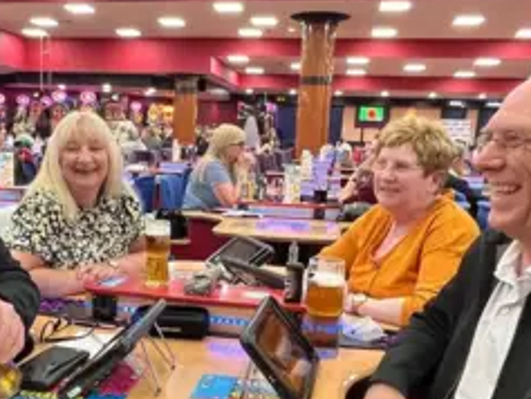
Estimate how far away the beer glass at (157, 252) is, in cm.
199.0
